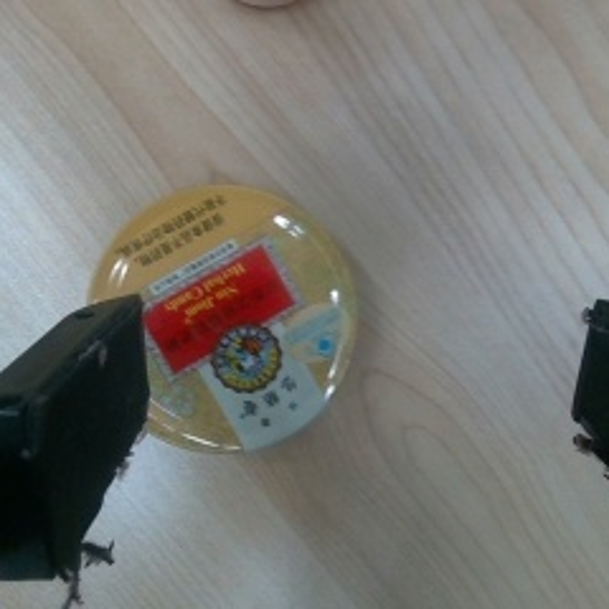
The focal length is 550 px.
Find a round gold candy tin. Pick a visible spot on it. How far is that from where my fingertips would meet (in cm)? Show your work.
Where the fingertips would meet: pixel (349, 346), depth: about 11.2 cm
Round gold candy tin: pixel (229, 262), depth: about 14.3 cm
Forward = object depth - fingertip depth = 14.3 - 11.2 = 3.1 cm
Right of the fingertips: about -2.8 cm
Down from the fingertips: about -1.9 cm
Total distance = sqrt(forward^2 + right^2 + down^2) = sqrt(3.1^2 + (-2.8)^2 + (-1.9)^2) = 4.6 cm
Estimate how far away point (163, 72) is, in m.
0.162
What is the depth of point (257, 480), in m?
0.167
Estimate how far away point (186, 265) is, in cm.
14.2
